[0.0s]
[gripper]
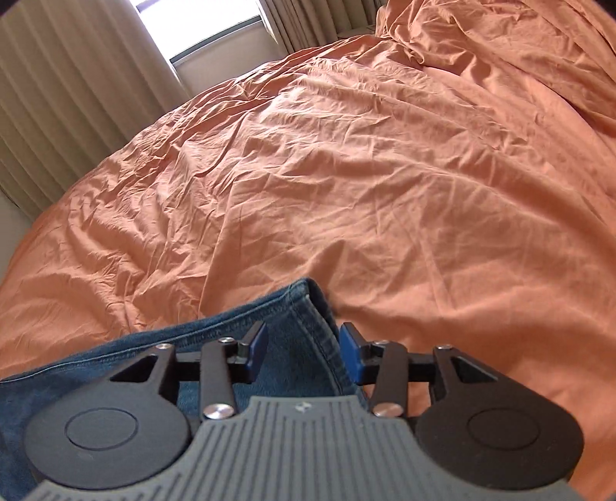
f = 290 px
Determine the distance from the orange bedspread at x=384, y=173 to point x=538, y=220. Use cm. 15.9 centimetres
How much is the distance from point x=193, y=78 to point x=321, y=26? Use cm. 76.7 centimetres
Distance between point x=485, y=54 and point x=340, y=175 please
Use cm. 40.5 centimetres
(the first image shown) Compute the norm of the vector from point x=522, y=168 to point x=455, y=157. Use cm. 7.3 centimetres
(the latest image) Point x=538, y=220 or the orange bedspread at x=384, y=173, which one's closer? Point x=538, y=220
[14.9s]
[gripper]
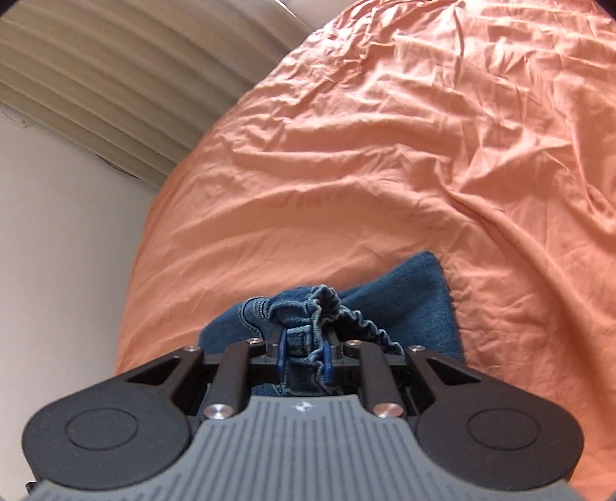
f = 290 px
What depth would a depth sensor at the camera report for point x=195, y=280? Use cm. 51.9 centimetres
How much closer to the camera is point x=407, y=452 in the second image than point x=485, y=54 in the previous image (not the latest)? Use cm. 30.3 centimetres
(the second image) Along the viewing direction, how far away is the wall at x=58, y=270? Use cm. 107.3 centimetres
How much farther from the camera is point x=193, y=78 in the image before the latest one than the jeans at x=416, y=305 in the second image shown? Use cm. 107.4 centimetres
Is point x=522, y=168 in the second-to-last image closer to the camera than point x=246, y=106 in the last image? Yes
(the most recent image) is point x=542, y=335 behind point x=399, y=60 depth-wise No
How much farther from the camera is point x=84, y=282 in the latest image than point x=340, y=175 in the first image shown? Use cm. 87.5 centimetres
